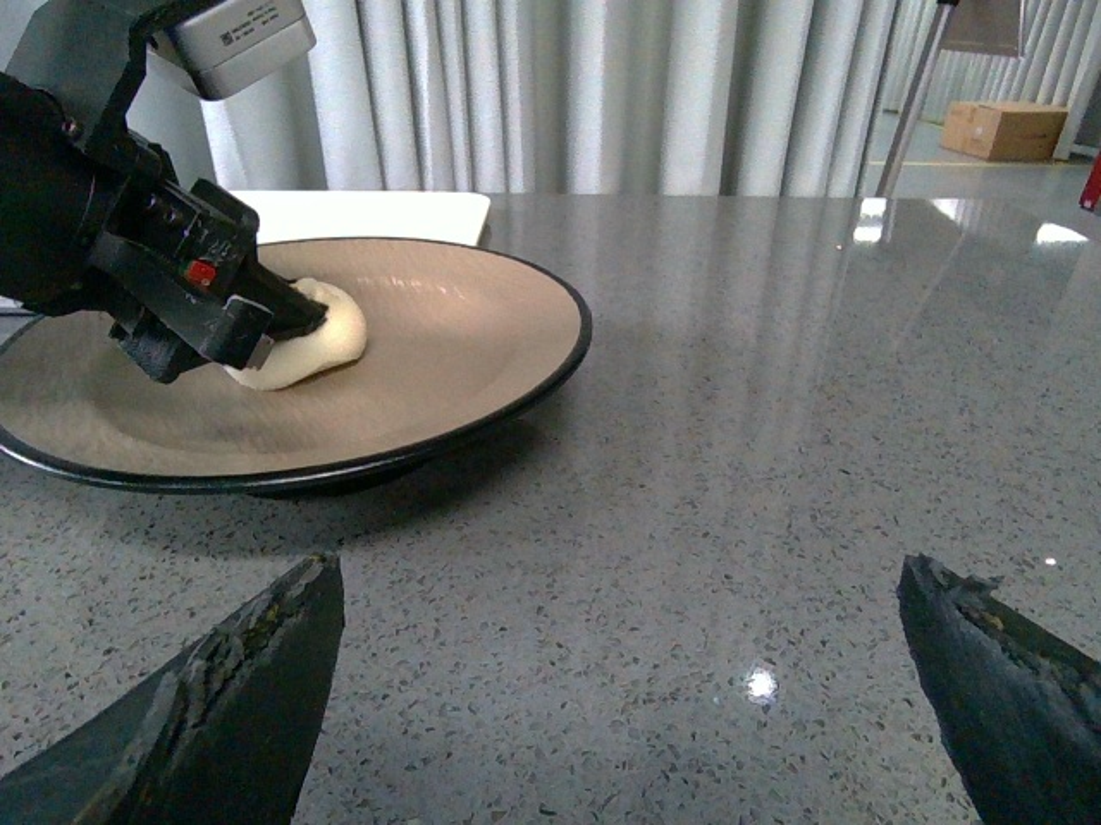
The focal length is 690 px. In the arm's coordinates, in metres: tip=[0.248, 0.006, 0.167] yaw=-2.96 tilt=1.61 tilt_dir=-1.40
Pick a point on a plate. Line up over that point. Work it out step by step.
Plate: at (475, 334)
Where the gripper would land: below the image
Offset right in the image ≈ -0.044 m
Offset up in the image ≈ 0.221 m
Image right, in the arm's axes = (cos(yaw), sin(yaw)) = (cos(-2.96), sin(-2.96)) = (-0.984, -0.181)
Image up, in the arm's axes = (-sin(yaw), cos(yaw)) = (0.181, -0.984)
Move = offset right × image right + offset up × image up = -0.044 × (-0.984, -0.181) + 0.221 × (0.181, -0.984) = (0.083, -0.209) m
New position = tip + move = (0.248, 0.006) + (0.083, -0.209) = (0.331, -0.203) m
Length of the move = √(0.083² + (-0.209)²) = 0.225 m
Already lined up (within 0.02 m)? 0.225 ≥ 0.02, so no
